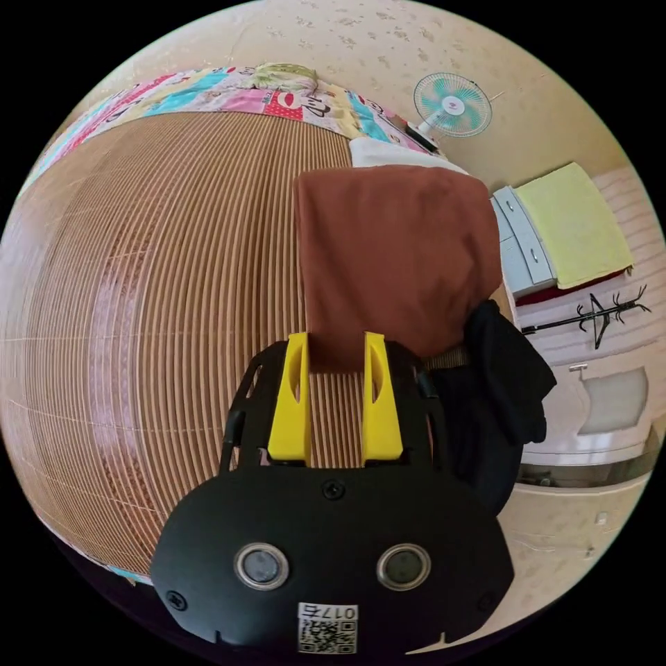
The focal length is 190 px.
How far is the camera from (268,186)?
0.619ft

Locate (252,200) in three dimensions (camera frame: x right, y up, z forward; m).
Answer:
(-0.090, 0.160, 0.180)

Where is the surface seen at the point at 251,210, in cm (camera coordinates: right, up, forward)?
(-8.8, 14.2, 17.7)

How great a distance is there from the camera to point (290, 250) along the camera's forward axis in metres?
0.189

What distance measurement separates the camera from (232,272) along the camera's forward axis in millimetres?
166

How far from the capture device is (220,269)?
0.523ft

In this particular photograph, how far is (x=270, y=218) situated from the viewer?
0.185 metres

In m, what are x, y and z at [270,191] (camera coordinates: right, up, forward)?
(-0.073, 0.178, 0.189)

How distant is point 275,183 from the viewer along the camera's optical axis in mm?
193

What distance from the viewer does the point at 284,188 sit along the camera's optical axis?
0.197 m

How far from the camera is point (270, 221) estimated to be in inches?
7.25

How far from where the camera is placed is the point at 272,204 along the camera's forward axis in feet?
0.616
